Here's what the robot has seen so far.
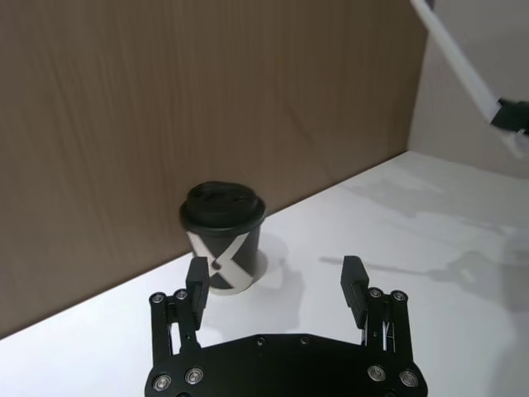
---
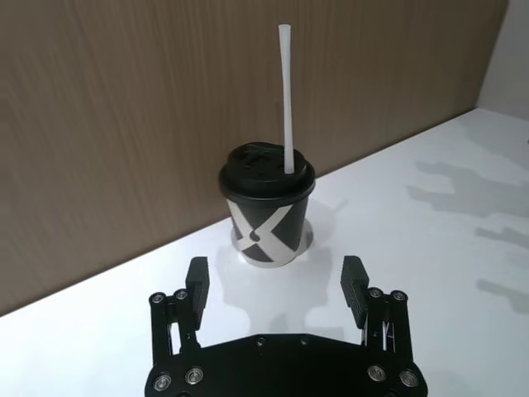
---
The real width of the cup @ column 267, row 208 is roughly 2.9 in.
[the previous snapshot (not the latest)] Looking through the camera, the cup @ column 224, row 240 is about 12.7 in away.
